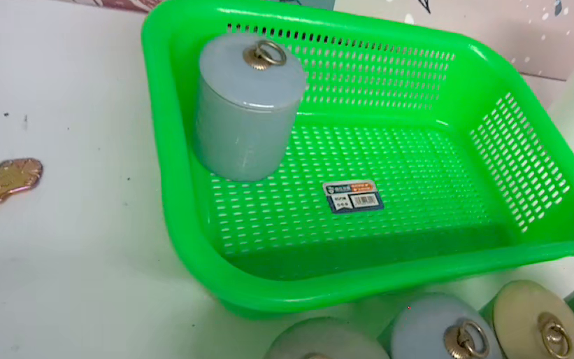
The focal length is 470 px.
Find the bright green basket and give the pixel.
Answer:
(400, 252)

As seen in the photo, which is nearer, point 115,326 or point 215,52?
point 115,326

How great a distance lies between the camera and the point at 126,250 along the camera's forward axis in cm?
37.3

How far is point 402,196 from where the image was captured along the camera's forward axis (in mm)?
465

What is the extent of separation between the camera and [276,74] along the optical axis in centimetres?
37.8

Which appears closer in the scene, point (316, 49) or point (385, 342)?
point (385, 342)

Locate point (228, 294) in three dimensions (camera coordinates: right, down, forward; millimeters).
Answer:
(-28, 57, 262)

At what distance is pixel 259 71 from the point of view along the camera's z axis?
37.4 cm

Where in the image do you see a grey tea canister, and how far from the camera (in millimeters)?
(247,107), 364 millimeters

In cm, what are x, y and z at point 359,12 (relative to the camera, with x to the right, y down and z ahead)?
(9.9, -20.7, 62.8)

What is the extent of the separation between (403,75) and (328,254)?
21.1cm

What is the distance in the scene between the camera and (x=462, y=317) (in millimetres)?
284

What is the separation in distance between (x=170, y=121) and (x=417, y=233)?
240 millimetres

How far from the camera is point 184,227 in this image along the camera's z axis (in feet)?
0.917

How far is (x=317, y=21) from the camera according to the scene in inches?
17.47

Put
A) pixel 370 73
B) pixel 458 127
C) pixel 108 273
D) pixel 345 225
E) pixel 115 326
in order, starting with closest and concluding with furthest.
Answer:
pixel 115 326, pixel 108 273, pixel 345 225, pixel 370 73, pixel 458 127

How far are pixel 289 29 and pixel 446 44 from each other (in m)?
0.175

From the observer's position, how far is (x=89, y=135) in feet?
1.410

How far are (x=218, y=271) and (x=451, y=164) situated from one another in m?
0.335
